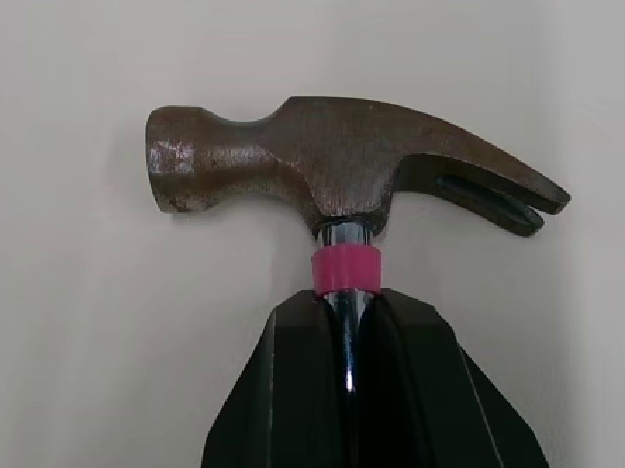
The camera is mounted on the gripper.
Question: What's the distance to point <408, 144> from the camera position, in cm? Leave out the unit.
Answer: 10.0

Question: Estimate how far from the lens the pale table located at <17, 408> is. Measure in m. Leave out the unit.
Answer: 0.095

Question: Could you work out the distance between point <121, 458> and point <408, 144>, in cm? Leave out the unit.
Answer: 7.4

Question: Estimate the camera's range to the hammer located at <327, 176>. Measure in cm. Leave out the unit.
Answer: 9.8

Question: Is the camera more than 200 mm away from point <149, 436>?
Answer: Nope

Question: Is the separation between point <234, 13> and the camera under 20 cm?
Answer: Yep

